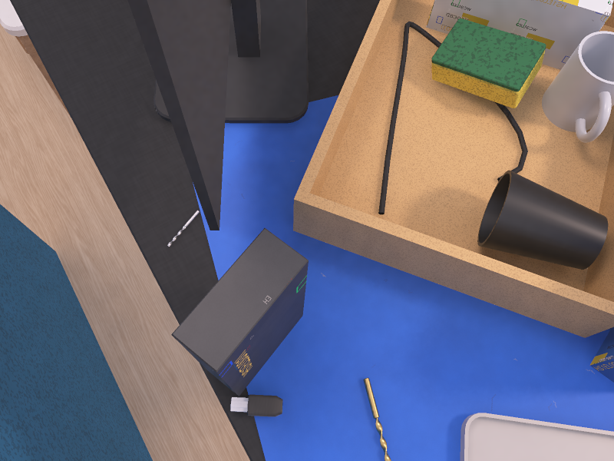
From where this photo was taken, how far away is the mug seen at (x=584, y=88)?
=> Somewhere near 0.548 m.
From where this photo was taken, how far away is the surface at (x=527, y=196)?
=> Somewhere near 0.491 m.
From where this photo was taken, how far away is the surface at (x=373, y=200)?
=> Somewhere near 0.568 m.
From where this photo was taken, how far away is the sponge seen at (x=487, y=62)?
=> Somewhere near 0.579 m.
From where this photo was taken, how far away is the cup seen at (x=541, y=224)?
=> Somewhere near 0.488 m.
